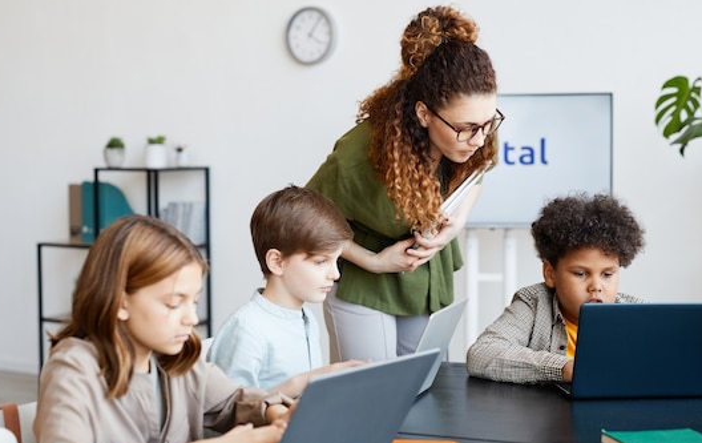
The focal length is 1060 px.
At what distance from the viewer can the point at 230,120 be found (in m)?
5.04

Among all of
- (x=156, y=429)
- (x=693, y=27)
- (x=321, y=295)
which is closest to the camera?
(x=156, y=429)

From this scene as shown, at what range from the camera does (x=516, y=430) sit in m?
1.82

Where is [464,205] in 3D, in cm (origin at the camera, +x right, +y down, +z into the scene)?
(29, -4, 270)

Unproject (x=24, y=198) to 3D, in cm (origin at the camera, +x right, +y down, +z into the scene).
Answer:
(-174, -12, 568)

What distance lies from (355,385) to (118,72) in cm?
413

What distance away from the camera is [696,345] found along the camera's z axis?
205 centimetres

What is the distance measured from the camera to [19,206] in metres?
5.70

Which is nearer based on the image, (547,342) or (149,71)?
(547,342)

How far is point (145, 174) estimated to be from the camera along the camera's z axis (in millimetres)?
5361

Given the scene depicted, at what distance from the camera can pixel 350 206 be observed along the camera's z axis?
262 cm

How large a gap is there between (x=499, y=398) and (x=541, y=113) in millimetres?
2141

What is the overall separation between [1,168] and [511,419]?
446cm

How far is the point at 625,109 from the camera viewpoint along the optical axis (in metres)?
4.24

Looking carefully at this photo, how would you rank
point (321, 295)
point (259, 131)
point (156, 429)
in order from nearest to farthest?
point (156, 429)
point (321, 295)
point (259, 131)

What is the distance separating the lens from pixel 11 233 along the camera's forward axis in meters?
5.74

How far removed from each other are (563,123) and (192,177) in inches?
78.1

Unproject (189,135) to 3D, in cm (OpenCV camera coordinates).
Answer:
(-78, -42, 516)

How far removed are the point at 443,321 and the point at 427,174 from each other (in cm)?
54

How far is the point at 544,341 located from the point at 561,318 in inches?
2.6

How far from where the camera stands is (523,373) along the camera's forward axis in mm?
2195

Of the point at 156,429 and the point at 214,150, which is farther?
the point at 214,150
